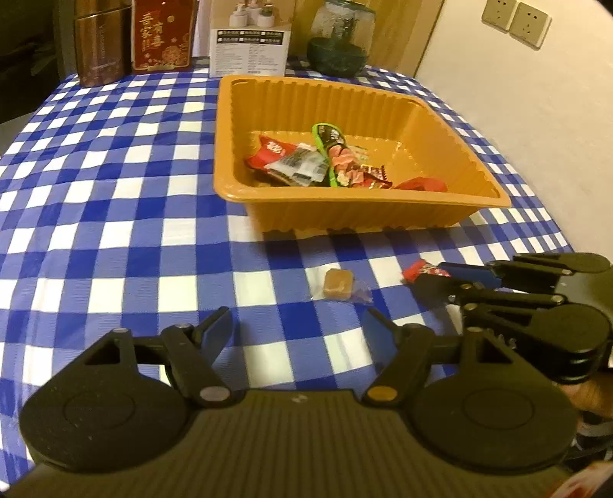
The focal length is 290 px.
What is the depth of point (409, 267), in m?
0.232
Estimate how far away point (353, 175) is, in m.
0.240
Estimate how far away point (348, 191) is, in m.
0.181
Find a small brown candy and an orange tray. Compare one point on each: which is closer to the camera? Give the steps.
Small brown candy: pixel (339, 280), depth ≈ 20.1 cm
Orange tray: pixel (403, 135), depth ≈ 35.9 cm
Compare the depths: 20.1 < 35.9
Closer: small brown candy
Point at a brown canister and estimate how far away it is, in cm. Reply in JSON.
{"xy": [92, 44], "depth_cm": 29.0}
